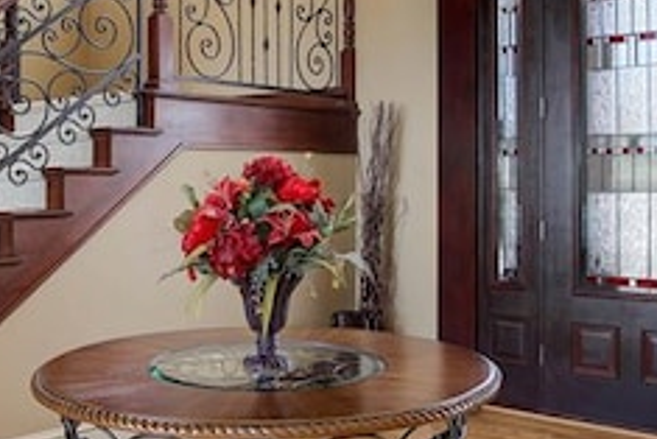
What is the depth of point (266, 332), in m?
2.18
